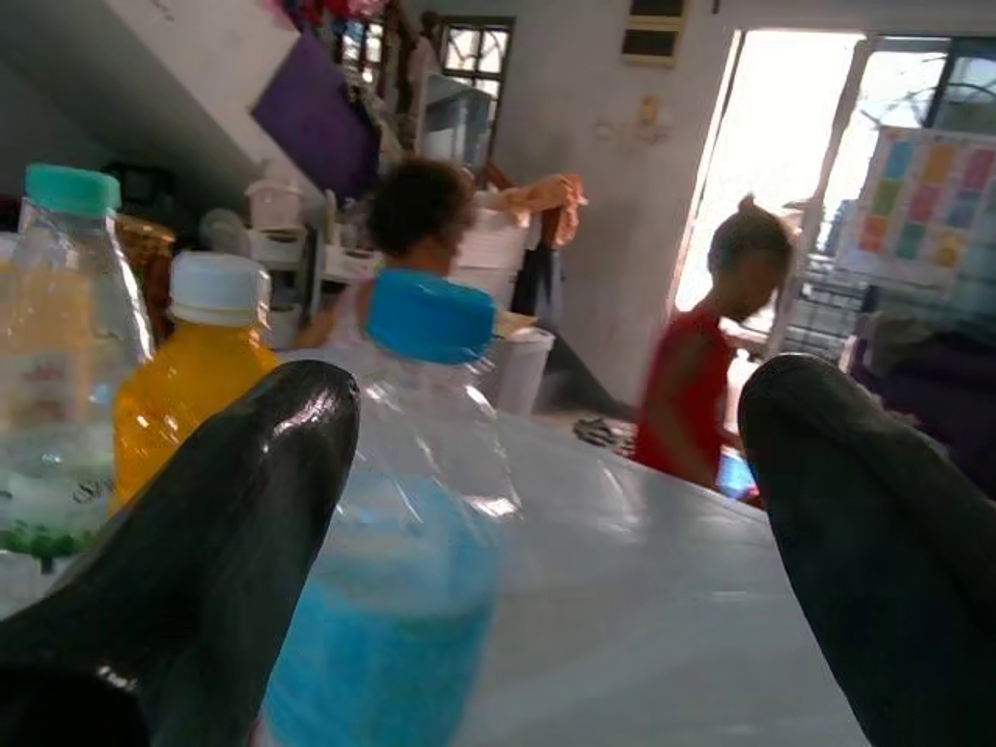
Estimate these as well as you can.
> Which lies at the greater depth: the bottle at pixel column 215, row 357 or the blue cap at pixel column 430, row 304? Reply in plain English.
Of the bottle at pixel column 215, row 357 and the blue cap at pixel column 430, row 304, the one sitting further away is the bottle.
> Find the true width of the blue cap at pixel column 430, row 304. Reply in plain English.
The width across the blue cap at pixel column 430, row 304 works out to 0.019 m.
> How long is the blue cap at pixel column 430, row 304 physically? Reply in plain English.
Measured end to end, the blue cap at pixel column 430, row 304 is approximately 0.028 m.
